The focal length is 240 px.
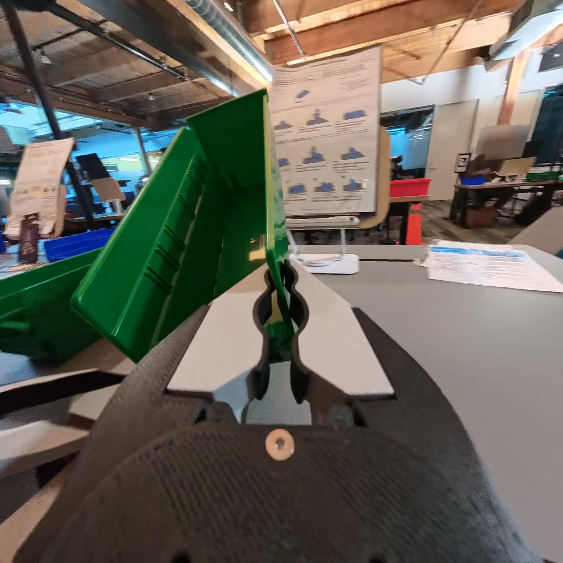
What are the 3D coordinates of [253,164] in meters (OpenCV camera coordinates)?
(-0.038, -0.158, 0.319)

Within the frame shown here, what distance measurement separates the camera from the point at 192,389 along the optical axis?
64 mm

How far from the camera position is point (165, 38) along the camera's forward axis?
2.804 meters

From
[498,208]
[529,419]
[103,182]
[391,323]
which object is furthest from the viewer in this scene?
[498,208]

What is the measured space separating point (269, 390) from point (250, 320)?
233mm

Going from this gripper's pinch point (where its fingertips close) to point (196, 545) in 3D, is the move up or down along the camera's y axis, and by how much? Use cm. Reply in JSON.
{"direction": "down", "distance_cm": 5.7}

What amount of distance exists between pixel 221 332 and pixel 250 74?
614.9 centimetres

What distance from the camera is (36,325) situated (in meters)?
0.327

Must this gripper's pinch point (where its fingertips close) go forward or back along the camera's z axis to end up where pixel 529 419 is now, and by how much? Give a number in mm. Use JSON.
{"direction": "forward", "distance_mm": 77}

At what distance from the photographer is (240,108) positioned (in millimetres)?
274

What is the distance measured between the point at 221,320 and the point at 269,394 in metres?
0.229

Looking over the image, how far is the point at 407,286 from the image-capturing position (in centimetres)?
51.4

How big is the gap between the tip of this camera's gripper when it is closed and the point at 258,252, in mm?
101

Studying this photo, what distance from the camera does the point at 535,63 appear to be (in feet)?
15.607

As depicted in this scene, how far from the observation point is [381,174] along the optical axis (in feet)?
1.722

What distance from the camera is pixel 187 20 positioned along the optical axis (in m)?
3.092

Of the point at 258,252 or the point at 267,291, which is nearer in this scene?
the point at 267,291

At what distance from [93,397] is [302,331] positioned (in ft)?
1.148

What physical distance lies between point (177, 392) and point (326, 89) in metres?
0.754

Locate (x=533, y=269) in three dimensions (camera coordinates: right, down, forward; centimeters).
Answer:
(56.9, -2.7, 53.3)

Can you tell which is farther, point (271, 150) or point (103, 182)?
point (103, 182)

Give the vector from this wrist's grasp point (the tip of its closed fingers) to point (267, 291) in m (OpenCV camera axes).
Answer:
(-0.006, 0.019, -0.049)

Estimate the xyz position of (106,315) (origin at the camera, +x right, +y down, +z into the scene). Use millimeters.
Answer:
(-101, 20, 136)

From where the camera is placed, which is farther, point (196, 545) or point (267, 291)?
point (267, 291)

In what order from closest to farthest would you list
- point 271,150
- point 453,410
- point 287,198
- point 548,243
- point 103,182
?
1. point 453,410
2. point 271,150
3. point 287,198
4. point 548,243
5. point 103,182

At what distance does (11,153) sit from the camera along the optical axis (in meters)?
3.136

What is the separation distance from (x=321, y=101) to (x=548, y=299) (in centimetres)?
63.1
